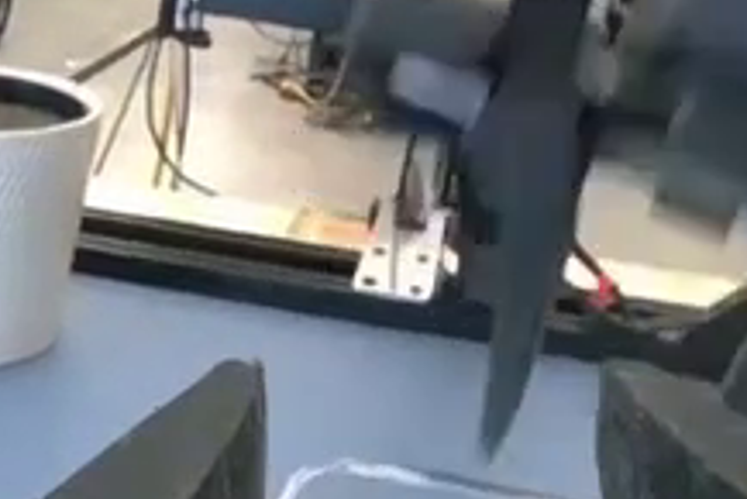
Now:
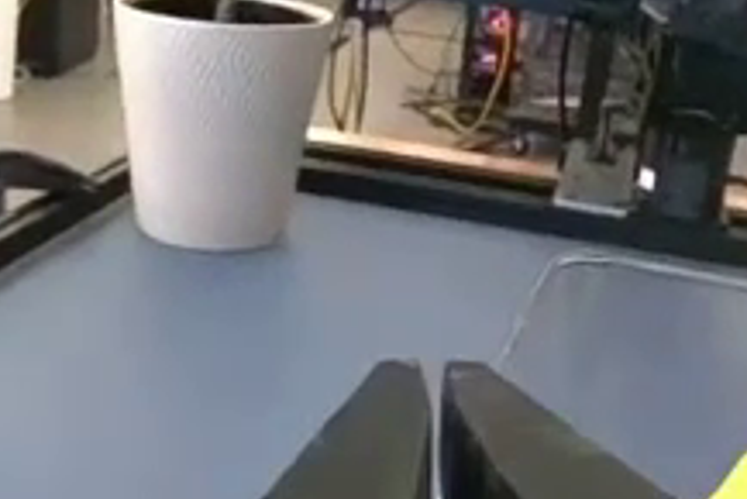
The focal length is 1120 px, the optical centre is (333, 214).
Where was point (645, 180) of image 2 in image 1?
[449, 262]
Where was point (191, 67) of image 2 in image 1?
out of view
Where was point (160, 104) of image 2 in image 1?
out of view
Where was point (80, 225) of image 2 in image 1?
out of view
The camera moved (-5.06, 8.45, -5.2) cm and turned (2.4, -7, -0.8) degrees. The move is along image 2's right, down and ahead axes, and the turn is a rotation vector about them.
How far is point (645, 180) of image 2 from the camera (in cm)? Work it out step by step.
Match in image 1: (449, 262)
Lens distortion: small
With the camera's turn undone = (449, 262) rotated by (-2.4, 7, 0.8) degrees = (589, 313)
Shift in y = 313 − 180 = 133 px
Pixels from centre = 313 − 214 = 99 px
Depth = (focal length × move down − pixels from centre × move ahead) / shift = (1120 × 8.45 − 99 × (-5.2)) / 133 = (9464 − (-514.8)) / 133 = 9978.8 / 133 = 75.0 cm
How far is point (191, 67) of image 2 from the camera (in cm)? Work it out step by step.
Match in image 1: out of view, so can't triangulate
Depth ≈ 62.2 cm
